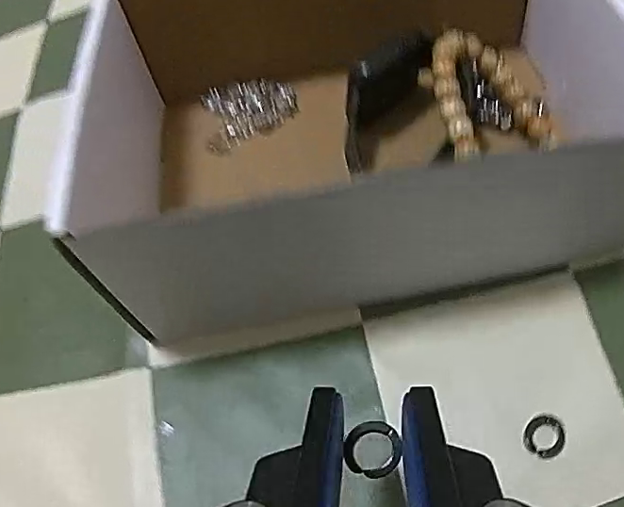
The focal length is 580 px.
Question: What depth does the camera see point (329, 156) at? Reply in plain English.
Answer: Depth: 232 millimeters.

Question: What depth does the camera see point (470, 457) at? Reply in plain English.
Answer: Depth: 97 millimeters.

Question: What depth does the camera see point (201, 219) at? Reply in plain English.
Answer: Depth: 142 millimeters.

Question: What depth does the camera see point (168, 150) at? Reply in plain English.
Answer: Depth: 245 millimeters.

